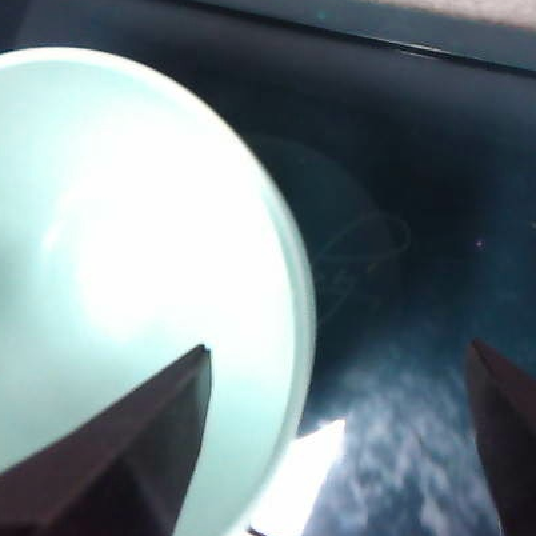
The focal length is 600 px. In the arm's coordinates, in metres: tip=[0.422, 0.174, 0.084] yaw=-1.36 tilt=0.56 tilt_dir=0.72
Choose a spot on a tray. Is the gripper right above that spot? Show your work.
Tray: pixel (534, 194)
Where the gripper would land: (384, 343)
Error right in the image ≈ 0.040 m
Error up in the image ≈ 0.040 m
Image right, in the arm's axes = (cos(yaw), sin(yaw)) = (cos(-1.36), sin(-1.36)) = (0.209, -0.978)
Image up, in the arm's axes = (-sin(yaw), cos(yaw)) = (0.978, 0.209)
Move = error right * image right + error up * image up = 0.040 * (0.209, -0.978) + 0.040 * (0.978, 0.209) = (0.047, -0.031) m
Goal = tip + move = (0.422, 0.174) + (0.047, -0.031) = (0.469, 0.143) m
Length of the move = sqrt(0.047^2 + (-0.031)^2) = 0.056 m
Lined up (within 0.02 m)? 0.056 >= 0.02, so no
